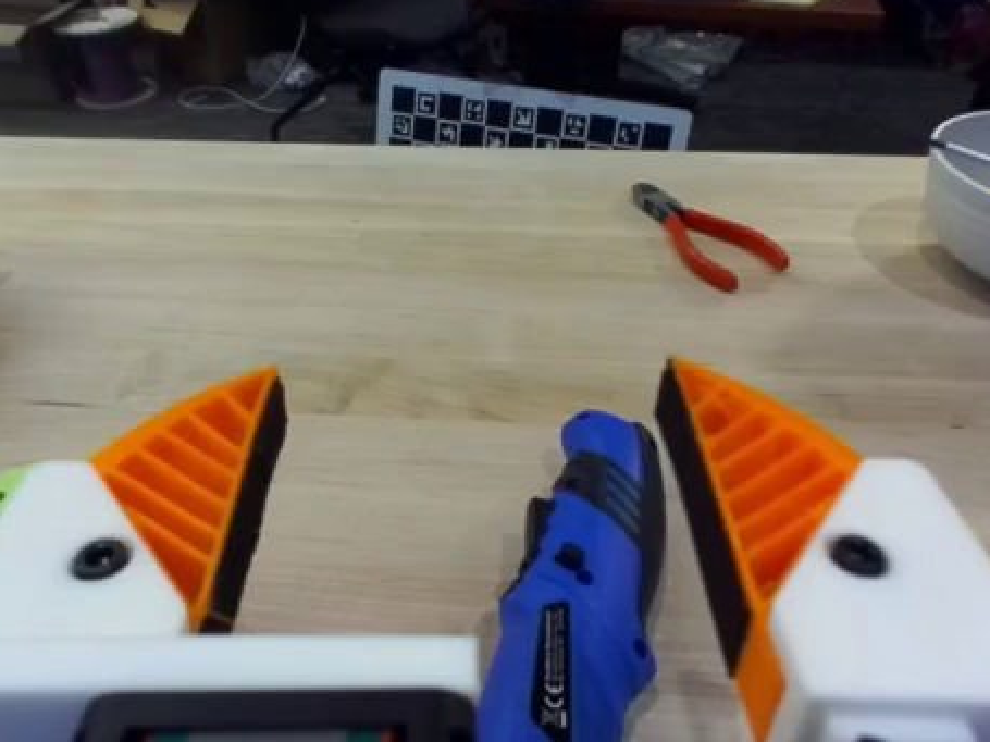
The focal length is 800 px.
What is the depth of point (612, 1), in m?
1.346
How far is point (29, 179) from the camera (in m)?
0.616
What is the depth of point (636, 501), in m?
0.319
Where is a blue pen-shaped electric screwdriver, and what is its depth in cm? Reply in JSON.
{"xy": [573, 666], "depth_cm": 25.7}
